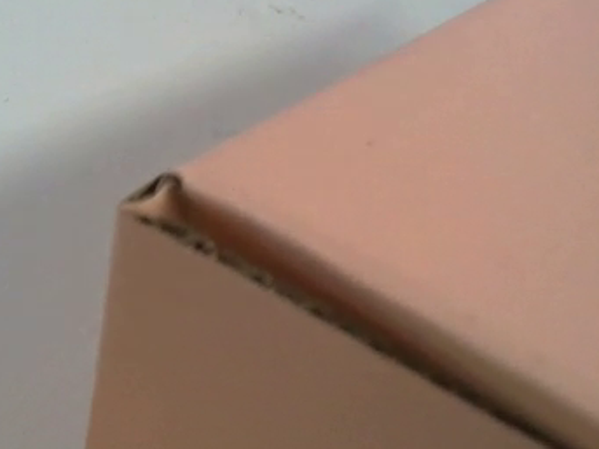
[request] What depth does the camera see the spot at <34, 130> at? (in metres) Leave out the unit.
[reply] 0.185
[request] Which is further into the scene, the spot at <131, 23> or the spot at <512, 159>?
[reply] spot at <131, 23>
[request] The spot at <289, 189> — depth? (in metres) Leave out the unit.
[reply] 0.049
